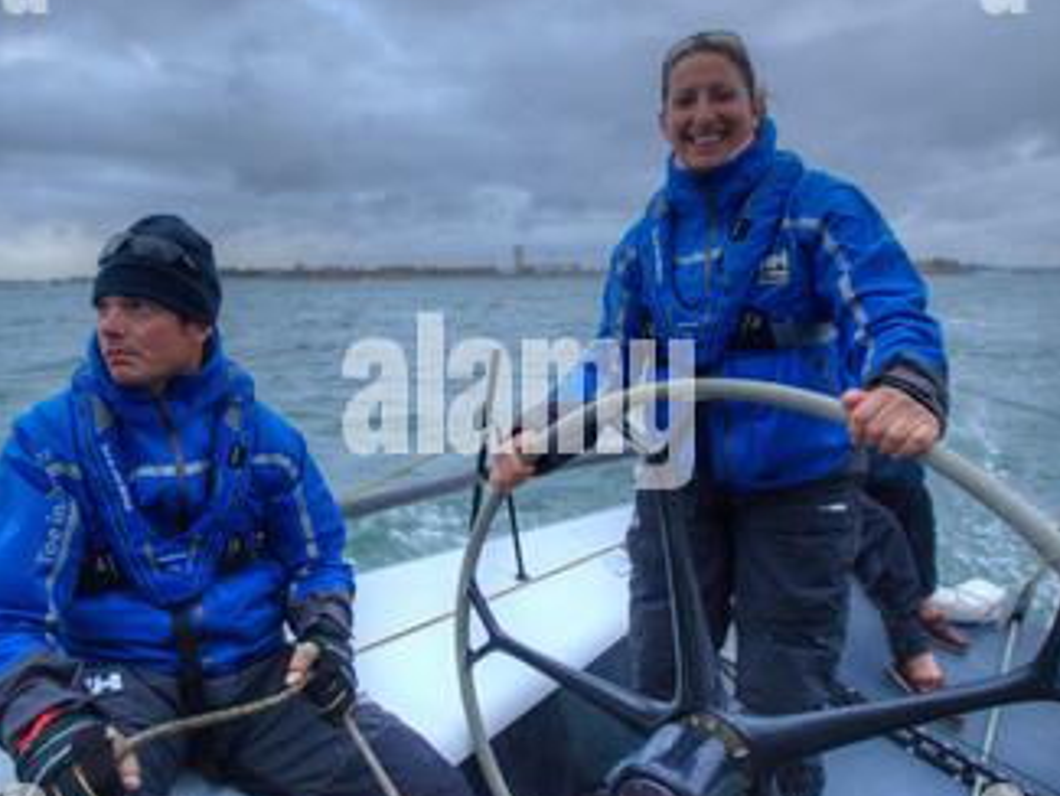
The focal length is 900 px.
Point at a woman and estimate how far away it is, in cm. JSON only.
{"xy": [787, 327], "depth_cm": 137.0}
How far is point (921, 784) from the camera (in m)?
1.796
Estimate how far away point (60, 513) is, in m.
1.395
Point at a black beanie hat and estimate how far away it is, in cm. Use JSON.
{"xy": [161, 269], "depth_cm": 150.3}
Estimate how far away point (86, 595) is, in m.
1.483
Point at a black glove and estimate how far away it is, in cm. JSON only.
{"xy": [76, 774], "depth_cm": 117.3}
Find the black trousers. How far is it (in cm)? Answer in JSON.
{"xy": [282, 787], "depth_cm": 142.0}
